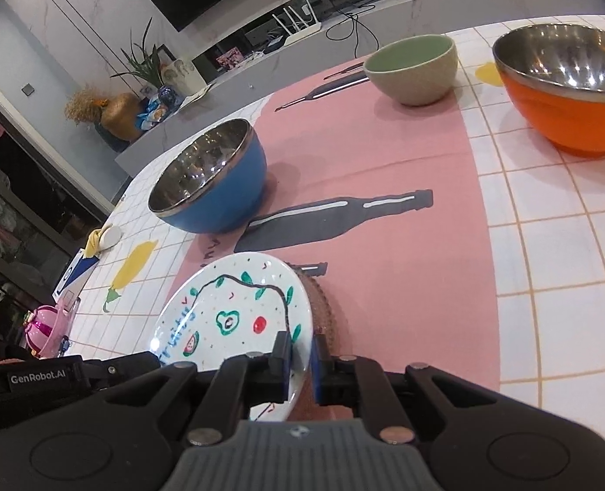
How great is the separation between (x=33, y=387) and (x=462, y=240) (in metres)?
0.254

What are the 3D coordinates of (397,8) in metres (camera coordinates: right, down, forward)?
(0.384, -0.983, 1.046)

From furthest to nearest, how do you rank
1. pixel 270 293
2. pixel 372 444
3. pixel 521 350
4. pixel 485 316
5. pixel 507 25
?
1. pixel 507 25
2. pixel 270 293
3. pixel 485 316
4. pixel 521 350
5. pixel 372 444

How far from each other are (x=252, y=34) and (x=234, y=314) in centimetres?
176.0

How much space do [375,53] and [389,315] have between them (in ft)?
0.904

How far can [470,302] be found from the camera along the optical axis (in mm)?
155

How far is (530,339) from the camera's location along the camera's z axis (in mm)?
125

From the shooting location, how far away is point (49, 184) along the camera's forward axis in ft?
6.727

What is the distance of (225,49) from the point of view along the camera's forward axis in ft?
5.230

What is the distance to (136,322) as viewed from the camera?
1.038ft

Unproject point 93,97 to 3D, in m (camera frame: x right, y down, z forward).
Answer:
(-1.503, -1.098, 1.848)

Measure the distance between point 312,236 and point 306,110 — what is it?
23.4 centimetres

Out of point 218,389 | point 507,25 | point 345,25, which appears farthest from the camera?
point 345,25

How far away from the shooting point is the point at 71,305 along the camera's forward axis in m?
0.462

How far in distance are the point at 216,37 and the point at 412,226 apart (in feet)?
6.033

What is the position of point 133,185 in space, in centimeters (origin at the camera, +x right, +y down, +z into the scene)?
(-39.5, -14.5, 69.0)

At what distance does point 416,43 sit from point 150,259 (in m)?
0.404

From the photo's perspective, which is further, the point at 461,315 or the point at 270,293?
the point at 270,293

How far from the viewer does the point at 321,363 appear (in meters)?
0.098

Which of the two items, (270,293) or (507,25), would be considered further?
(507,25)

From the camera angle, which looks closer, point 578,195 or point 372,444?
point 372,444

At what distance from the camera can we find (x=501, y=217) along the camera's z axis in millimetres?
174

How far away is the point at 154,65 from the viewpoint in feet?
5.284
